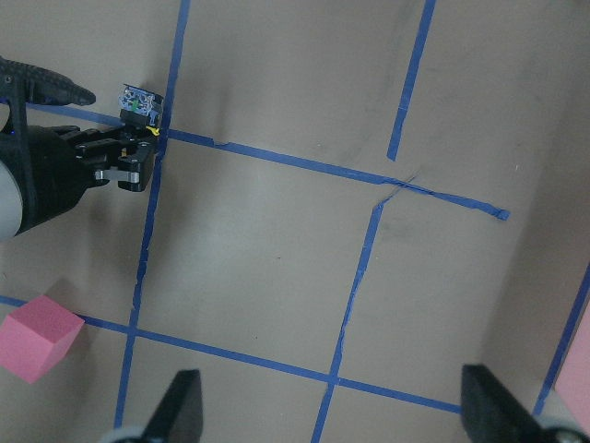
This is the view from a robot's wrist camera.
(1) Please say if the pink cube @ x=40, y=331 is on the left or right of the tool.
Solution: Hmm, left.
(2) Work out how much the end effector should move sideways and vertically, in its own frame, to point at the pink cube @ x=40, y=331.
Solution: It's 29cm to the left and 9cm down.
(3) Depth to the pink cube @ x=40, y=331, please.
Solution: 46cm, roughly.
